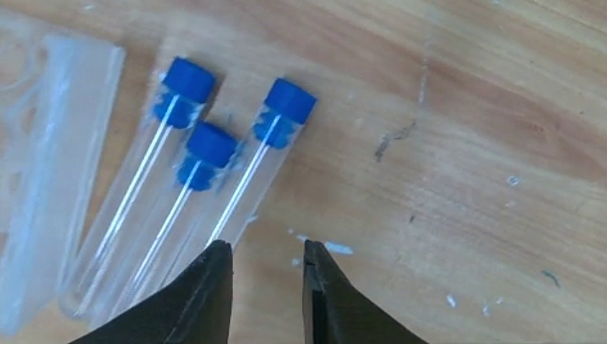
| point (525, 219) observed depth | 0.162 metres |
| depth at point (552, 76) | 0.155 metres |
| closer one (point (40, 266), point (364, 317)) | Point (364, 317) |
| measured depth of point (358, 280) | 0.166 metres |
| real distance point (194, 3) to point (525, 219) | 0.113 metres |
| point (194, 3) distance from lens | 0.153 metres |
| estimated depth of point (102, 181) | 0.161 metres |
